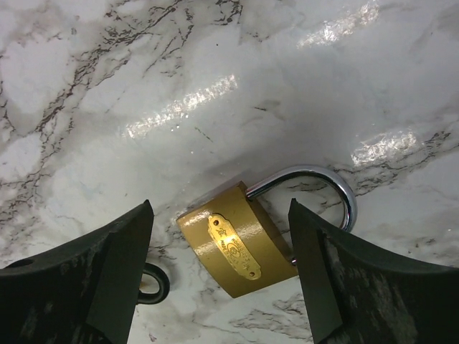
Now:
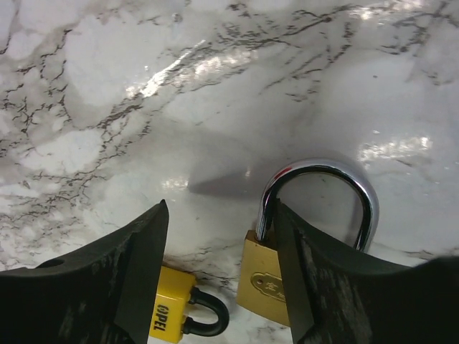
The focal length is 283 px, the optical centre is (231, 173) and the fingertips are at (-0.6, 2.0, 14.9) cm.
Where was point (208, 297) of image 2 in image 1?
[151, 267]
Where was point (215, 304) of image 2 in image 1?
[157, 274]
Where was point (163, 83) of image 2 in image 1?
[75, 84]
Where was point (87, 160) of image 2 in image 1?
[34, 162]
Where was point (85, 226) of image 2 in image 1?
[43, 223]
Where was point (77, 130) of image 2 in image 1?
[21, 138]
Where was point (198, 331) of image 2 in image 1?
[144, 300]
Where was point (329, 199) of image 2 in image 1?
[217, 154]
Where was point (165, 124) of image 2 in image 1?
[83, 117]
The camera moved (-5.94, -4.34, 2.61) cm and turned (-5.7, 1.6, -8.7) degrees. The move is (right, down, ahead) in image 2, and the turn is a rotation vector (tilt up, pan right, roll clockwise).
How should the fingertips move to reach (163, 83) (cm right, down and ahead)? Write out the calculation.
Same point in image 1: (75, 84)
Lens distortion: small
Without the rotation = (75, 84) rotated by (5.7, -1.6, 8.7) degrees = (76, 25)
Parallax in x = 76 − 163 = -87 px
Pixels from centre = 76 − 231 = -155 px
Depth = (focal length × move right − pixels from centre × move ahead) / parallax = (283 × (-5.94) − (-155) × 2.61) / (-87) = (-1681.02 − (-404.55)) / (-87) = -1276.47 / (-87) = 14.7 cm
Right of the camera = (x − centre x) × depth / focal length = (163 − 231) × 14.7 / 283 = -3.5 cm
Down from the camera = (y − centre y) × depth / focal length = (83 − 173) × 14.7 / 283 = -4.7 cm
From the fingertips = (right, down, depth) − fingertips = (-3.5, -4.7, 14.7) − (-0.6, 2.0, 14.9) = (-2.9, -6.7, -0.2) cm
Between the fingers? no
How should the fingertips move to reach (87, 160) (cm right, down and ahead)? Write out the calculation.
Same point in image 1: (34, 162)
Lens distortion: small
Without the rotation = (34, 162) rotated by (5.7, -1.6, 8.7) degrees = (25, 102)
Parallax in x = 25 − 87 = -62 px
Pixels from centre = 25 − 231 = -206 px
Depth = (focal length × move right − pixels from centre × move ahead) / parallax = (283 × (-5.94) − (-206) × 2.61) / (-62) = (-1681.02 − (-537.66)) / (-62) = -1143.36 / (-62) = 18.4 cm
Right of the camera = (x − centre x) × depth / focal length = (87 − 231) × 18.4 / 283 = -9.4 cm
Down from the camera = (y − centre y) × depth / focal length = (160 − 173) × 18.4 / 283 = -0.8 cm
From the fingertips = (right, down, depth) − fingertips = (-9.4, -0.8, 18.4) − (-0.6, 2.0, 14.9) = (-8.8, -2.8, 3.5) cm
Between the fingers? no
